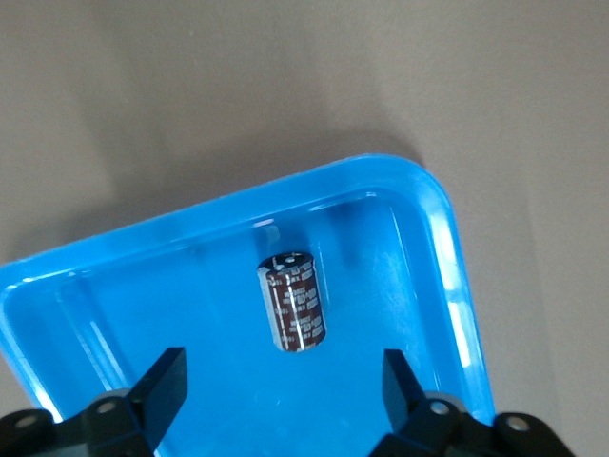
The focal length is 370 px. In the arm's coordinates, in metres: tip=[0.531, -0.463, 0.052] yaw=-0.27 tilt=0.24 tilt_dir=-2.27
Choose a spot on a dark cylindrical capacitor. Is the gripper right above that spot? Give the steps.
Dark cylindrical capacitor: pixel (288, 281)
Going straight down, the gripper lands at: (292, 336)
Gap right in the image: about -0.001 m
Gap up in the image: about 0.032 m
Image right, in the arm's axes = (cos(yaw), sin(yaw)) = (cos(-0.27), sin(-0.27)) = (0.964, -0.267)
Image up, in the arm's axes = (-sin(yaw), cos(yaw)) = (0.267, 0.964)
Move = gap right * image right + gap up * image up = -0.001 * (0.964, -0.267) + 0.032 * (0.267, 0.964) = (0.008, 0.031) m
Goal = tip + move = (0.531, -0.463) + (0.008, 0.031) = (0.539, -0.432) m
Distance to move = sqrt(0.008^2 + 0.031^2) = 0.032 m
Lined up (within 0.02 m)? 0.032 >= 0.02, so no
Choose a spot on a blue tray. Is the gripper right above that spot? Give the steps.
Blue tray: pixel (93, 308)
Going straight down, the gripper lands at: (292, 336)
Gap right in the image: about -0.132 m
Gap up in the image: about -0.005 m, after correcting for the viewing angle (in raw pixels, the point is above the landing spot)
Image right, in the arm's axes = (cos(yaw), sin(yaw)) = (cos(-0.27), sin(-0.27)) = (0.964, -0.267)
Image up, in the arm's axes = (-sin(yaw), cos(yaw)) = (0.267, 0.964)
Move = gap right * image right + gap up * image up = -0.132 * (0.964, -0.267) + (-0.005) * (0.267, 0.964) = (-0.129, 0.030) m
Goal = tip + move = (0.531, -0.463) + (-0.129, 0.030) = (0.402, -0.433) m
Distance to move = sqrt((-0.129)^2 + 0.030^2) = 0.132 m
Lined up (within 0.02 m)? 0.132 >= 0.02, so no
